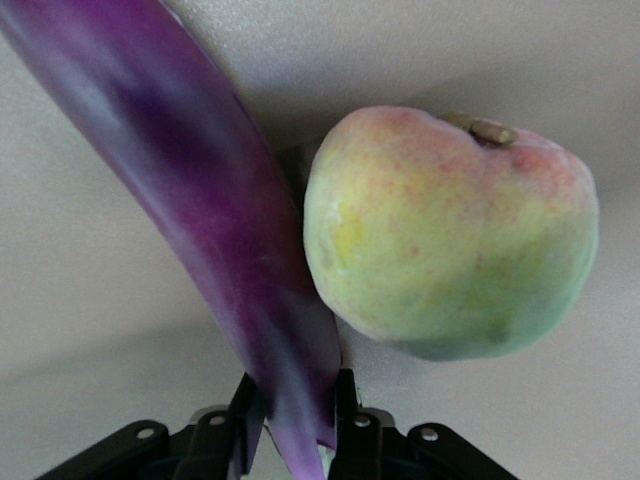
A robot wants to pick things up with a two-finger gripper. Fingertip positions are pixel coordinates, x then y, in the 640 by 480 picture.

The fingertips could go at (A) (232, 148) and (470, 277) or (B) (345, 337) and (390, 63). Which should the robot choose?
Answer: B

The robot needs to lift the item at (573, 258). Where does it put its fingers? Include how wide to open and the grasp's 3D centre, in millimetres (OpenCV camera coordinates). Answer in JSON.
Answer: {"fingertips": [[321, 317], [553, 104]], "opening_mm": 90, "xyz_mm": [31, -7, 114]}

